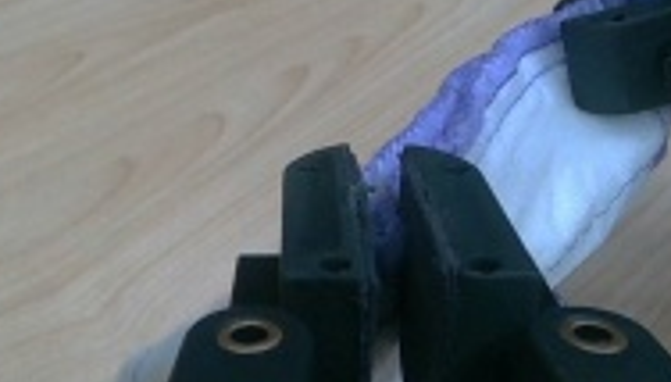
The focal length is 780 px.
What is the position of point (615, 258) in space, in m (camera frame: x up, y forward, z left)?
(-0.024, 0.280, -0.099)

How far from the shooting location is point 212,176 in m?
0.275

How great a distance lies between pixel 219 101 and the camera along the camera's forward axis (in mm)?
305

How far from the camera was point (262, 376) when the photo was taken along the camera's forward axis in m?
0.064

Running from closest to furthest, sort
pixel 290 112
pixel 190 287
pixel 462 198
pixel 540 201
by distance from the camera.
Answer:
1. pixel 462 198
2. pixel 540 201
3. pixel 190 287
4. pixel 290 112

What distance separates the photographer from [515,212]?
0.155m

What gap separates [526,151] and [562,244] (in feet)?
0.067

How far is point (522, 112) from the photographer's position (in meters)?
0.165

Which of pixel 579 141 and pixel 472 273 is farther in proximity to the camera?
pixel 579 141

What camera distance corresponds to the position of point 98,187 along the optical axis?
263mm

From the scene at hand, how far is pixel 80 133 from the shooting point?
279 mm

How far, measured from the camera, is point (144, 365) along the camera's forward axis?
0.716 feet

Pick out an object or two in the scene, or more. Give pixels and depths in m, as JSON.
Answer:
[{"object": "cloth", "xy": [562, 162], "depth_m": 0.166}]

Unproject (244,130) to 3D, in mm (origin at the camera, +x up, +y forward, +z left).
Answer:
(23, 295, 35)

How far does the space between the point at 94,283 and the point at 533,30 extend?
14.7cm

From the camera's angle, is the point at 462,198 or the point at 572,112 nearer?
the point at 462,198

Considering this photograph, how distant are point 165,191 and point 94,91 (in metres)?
0.060
